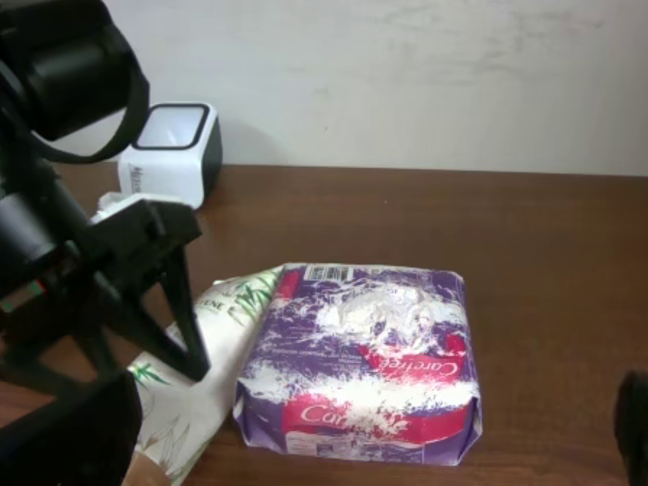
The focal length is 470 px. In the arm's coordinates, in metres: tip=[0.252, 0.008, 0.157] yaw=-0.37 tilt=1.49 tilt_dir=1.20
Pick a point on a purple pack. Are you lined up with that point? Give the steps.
Purple pack: pixel (356, 385)
Spot straight below the gripper: below the image
Gap right in the image: about -0.007 m
Gap up in the image: about 0.104 m
Image right, in the arm's axes = (cos(yaw), sin(yaw)) = (cos(-0.37), sin(-0.37)) = (0.932, -0.362)
Image up, in the arm's axes = (-sin(yaw), cos(yaw)) = (0.362, 0.932)
Move = gap right * image right + gap up * image up = -0.007 * (0.932, -0.362) + 0.104 * (0.362, 0.932) = (0.031, 0.099) m
Goal = tip + move = (0.252, 0.008) + (0.031, 0.099) = (0.283, 0.107) m
Length of the move = sqrt(0.031^2 + 0.099^2) = 0.104 m
Lined up (within 0.02 m)? 0.104 >= 0.02, so no
